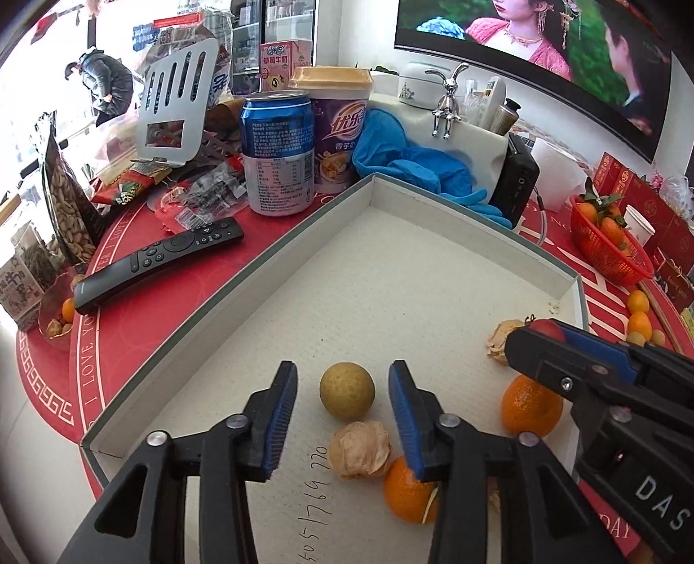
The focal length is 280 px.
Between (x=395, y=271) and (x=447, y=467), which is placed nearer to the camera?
(x=447, y=467)

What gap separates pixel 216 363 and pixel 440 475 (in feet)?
0.411

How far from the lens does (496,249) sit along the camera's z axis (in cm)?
20.9

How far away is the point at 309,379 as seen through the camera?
0.136 m

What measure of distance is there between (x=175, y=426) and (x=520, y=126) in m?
1.750

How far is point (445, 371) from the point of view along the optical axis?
5.69 inches

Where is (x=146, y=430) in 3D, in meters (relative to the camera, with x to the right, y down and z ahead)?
(-0.108, 0.078, 0.102)

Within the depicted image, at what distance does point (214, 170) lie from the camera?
0.247 metres

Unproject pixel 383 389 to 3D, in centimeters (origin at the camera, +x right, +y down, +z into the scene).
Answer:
(1.9, 5.6, 13.5)

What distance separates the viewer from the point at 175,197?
0.228 meters

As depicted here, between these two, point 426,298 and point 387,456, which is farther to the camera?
point 426,298

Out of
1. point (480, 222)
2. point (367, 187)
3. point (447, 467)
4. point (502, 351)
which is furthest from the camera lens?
point (367, 187)

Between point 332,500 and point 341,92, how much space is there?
11.01 inches

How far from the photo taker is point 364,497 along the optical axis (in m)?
0.095

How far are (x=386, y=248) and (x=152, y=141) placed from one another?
0.960ft

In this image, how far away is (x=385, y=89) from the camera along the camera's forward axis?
0.272m

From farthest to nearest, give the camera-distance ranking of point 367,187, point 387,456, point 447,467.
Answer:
1. point 367,187
2. point 387,456
3. point 447,467

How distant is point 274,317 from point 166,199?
0.189 meters

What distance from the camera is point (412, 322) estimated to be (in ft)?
0.545

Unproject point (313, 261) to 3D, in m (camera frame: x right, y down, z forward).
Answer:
(-0.024, -0.014, 0.195)

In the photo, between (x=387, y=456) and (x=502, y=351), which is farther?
(x=502, y=351)

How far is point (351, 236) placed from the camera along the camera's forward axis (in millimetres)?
218

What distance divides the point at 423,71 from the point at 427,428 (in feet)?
0.913
